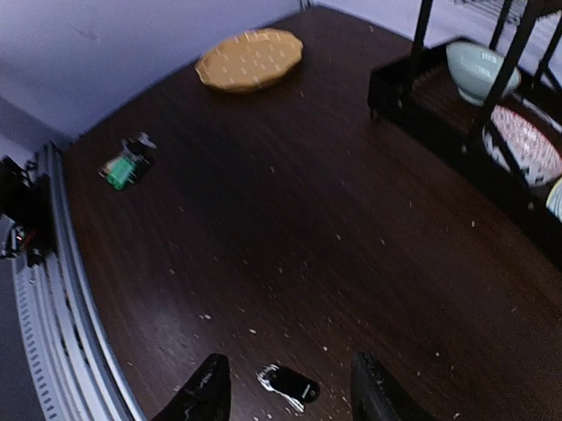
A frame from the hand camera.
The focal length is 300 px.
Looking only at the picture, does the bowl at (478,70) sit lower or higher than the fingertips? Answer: Higher
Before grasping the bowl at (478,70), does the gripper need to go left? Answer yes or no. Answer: No
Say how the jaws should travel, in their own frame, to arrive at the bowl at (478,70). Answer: 27.0 cm right, then 13.5 cm up, then 31.5 cm forward
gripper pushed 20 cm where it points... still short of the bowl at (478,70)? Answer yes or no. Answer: Yes
